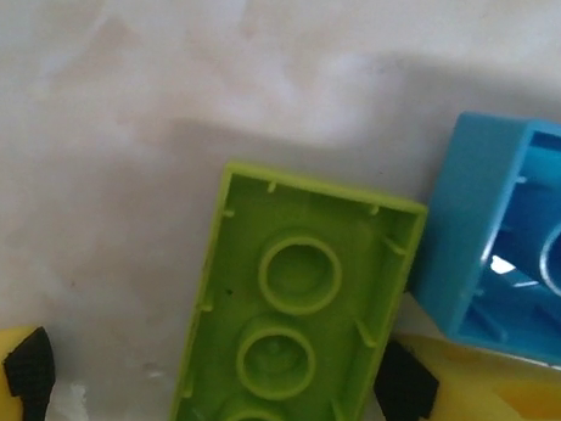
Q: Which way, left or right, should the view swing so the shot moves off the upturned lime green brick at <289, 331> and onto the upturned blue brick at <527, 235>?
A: right
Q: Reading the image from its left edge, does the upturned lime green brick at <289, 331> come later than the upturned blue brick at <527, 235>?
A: no
